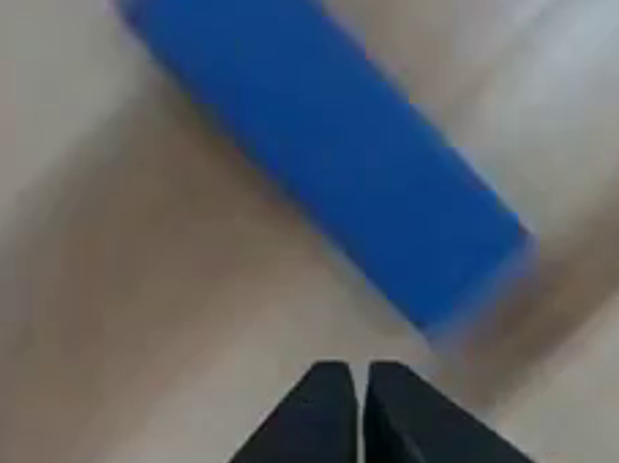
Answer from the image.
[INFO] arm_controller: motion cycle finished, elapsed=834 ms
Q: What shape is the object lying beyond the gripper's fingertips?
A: It is a long rectangular bar.
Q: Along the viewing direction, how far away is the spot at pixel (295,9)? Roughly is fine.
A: around 0.15 m
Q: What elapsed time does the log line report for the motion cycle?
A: 834 ms
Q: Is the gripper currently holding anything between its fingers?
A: No, nothing is held between the gripper's fingers.
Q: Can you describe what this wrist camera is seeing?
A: A plain blue rectangular block lies diagonally on a blurry, pale brown surface with lighter and darker patches. The dark tips of the gripper's fingers show at the bottom of the view, close together.
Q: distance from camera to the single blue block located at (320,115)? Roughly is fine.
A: around 0.15 m
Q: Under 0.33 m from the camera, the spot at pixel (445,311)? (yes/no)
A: yes
